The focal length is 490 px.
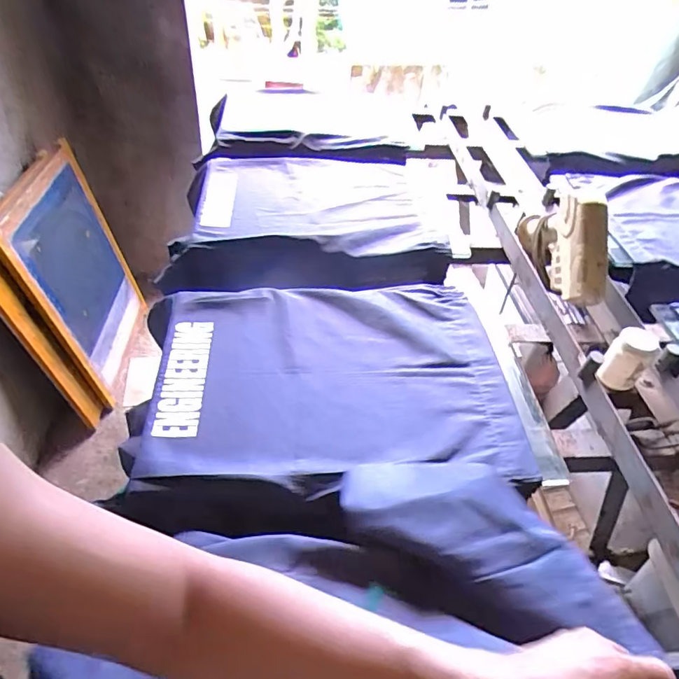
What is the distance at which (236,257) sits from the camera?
107.8 cm

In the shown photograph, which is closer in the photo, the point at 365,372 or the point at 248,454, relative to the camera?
the point at 248,454

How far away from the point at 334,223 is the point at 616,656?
0.95m

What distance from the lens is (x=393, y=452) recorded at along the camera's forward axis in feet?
2.34

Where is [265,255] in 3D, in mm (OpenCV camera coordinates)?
(-161, -184, 1073)

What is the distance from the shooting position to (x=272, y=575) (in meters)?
0.37

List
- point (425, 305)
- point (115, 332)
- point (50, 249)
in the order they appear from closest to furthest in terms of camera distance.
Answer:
point (425, 305)
point (50, 249)
point (115, 332)

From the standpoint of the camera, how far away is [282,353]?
82.6 centimetres

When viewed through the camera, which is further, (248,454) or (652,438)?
(652,438)

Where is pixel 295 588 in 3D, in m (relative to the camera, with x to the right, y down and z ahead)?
(-0.033, 0.185, 0.366)

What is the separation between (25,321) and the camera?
1355mm

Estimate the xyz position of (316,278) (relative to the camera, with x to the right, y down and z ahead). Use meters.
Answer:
(-0.052, -0.135, 1.088)

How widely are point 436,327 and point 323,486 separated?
15.11 inches

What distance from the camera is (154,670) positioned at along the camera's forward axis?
1.079ft

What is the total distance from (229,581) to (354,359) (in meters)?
0.52

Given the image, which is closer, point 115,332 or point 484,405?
point 484,405

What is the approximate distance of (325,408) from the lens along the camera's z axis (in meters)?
0.76

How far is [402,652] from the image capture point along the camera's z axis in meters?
0.34

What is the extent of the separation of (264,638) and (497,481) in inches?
12.68

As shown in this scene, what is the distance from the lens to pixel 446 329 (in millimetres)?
904

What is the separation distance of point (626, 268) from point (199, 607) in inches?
45.44

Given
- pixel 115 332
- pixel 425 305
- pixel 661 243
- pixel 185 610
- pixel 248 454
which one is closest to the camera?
pixel 185 610

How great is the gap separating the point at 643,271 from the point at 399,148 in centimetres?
76.8
